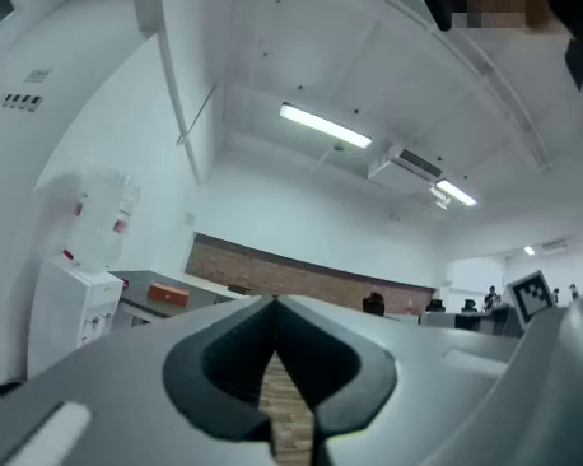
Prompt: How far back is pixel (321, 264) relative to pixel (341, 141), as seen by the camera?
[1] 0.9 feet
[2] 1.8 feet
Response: [2] 1.8 feet

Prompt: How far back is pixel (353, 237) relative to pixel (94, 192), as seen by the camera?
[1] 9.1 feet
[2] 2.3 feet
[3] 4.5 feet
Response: [1] 9.1 feet

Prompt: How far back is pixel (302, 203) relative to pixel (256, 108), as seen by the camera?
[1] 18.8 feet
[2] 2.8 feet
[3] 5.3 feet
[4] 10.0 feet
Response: [2] 2.8 feet

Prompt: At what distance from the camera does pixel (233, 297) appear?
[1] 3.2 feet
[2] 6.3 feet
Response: [2] 6.3 feet

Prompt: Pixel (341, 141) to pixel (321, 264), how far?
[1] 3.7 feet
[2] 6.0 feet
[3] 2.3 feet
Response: [2] 6.0 feet

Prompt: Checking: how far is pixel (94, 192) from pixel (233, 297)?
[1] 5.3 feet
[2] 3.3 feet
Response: [1] 5.3 feet

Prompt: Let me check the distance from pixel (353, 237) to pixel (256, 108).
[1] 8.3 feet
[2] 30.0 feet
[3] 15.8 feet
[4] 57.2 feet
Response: [1] 8.3 feet

